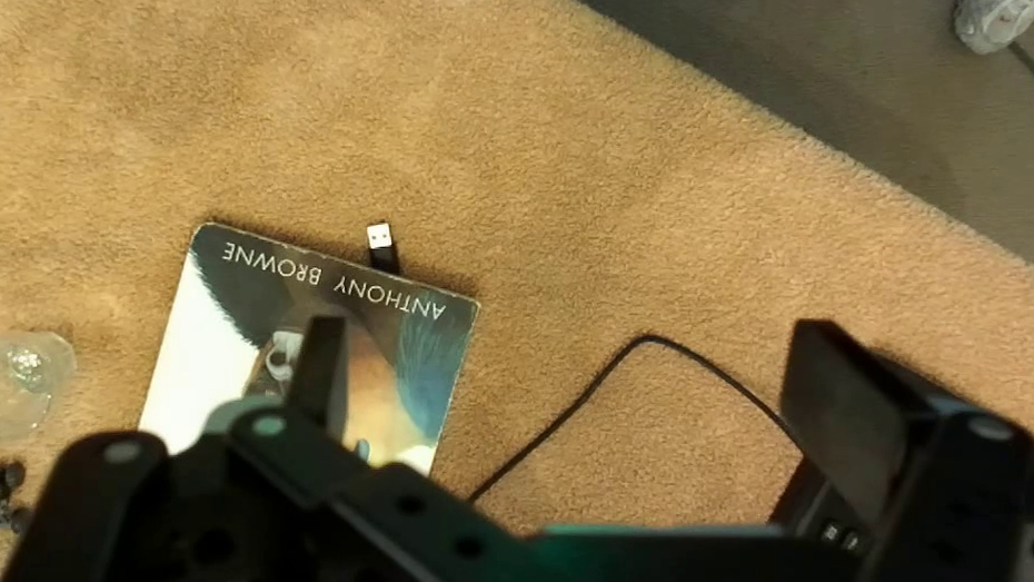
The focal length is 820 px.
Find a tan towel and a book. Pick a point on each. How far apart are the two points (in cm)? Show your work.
Tan towel: pixel (49, 57), depth ≈ 43.6 cm
Book: pixel (261, 285), depth ≈ 44.2 cm
Gap in the image plane ≈ 16.6 cm
Depth gap = 44.2 − 43.6 = 0.6 cm
Distance = √(gap in the image plane² + depth gap²) = √(16.6² + 0.6²) = 16.6 cm
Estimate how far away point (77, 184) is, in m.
0.441
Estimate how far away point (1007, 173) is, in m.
1.273
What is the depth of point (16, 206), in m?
0.439
